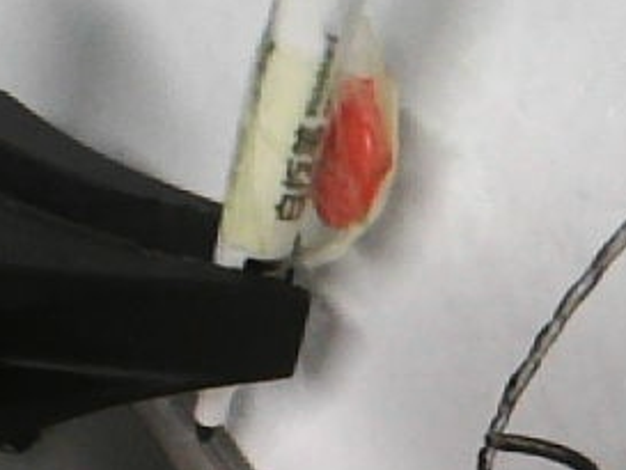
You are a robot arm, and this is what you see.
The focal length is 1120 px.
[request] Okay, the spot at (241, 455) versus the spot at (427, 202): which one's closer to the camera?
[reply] The spot at (427, 202)
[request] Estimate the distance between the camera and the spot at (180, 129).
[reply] ~11.1 in
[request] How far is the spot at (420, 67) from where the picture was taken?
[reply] ~9.0 in
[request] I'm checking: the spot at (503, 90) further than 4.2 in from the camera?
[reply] Yes
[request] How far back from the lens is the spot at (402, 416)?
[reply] ~9.0 in
